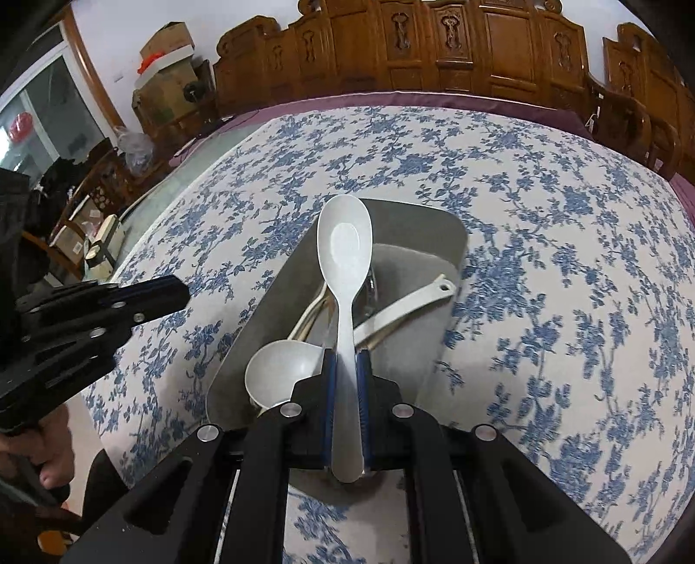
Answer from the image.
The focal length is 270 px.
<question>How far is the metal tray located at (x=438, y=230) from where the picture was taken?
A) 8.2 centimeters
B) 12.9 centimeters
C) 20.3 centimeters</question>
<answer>C) 20.3 centimeters</answer>
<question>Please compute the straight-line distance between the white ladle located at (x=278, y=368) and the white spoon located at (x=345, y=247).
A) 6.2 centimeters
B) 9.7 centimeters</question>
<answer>B) 9.7 centimeters</answer>
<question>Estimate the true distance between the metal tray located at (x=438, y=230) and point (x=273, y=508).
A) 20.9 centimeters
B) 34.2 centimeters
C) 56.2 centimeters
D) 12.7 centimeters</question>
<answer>A) 20.9 centimeters</answer>
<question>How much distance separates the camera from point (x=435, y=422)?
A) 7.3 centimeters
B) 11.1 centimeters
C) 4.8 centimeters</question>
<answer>A) 7.3 centimeters</answer>
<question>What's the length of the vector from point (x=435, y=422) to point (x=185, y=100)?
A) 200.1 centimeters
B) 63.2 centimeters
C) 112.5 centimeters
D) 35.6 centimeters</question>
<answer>A) 200.1 centimeters</answer>
